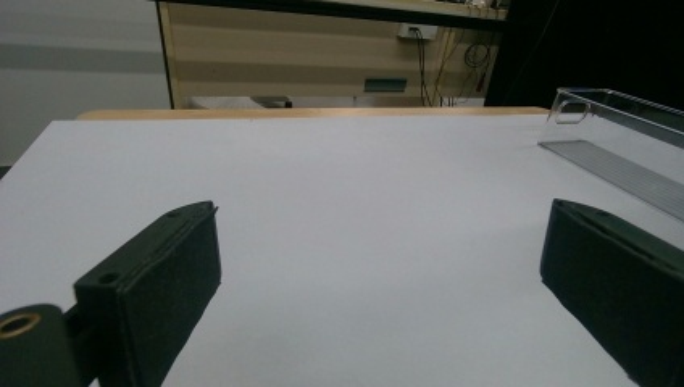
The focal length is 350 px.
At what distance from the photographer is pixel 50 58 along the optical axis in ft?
3.716

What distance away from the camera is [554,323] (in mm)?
203

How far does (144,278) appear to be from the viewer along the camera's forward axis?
0.204ft

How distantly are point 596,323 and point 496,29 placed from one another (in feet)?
4.823

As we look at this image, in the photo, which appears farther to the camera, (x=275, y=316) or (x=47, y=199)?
(x=47, y=199)

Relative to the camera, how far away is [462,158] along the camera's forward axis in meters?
0.396

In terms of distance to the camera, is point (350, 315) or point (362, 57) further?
point (362, 57)

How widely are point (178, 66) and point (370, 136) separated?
1.166 metres

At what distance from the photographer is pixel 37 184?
26.6 cm

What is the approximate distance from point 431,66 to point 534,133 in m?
1.245

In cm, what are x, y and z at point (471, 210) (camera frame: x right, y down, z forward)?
(11.2, 1.5, 30.3)

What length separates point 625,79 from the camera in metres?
1.149

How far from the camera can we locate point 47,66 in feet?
3.740

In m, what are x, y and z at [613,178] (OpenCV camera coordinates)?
(0.294, -0.017, 0.377)

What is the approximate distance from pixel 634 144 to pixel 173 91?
1391mm

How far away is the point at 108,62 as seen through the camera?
1.189 metres

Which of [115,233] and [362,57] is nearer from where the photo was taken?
[115,233]

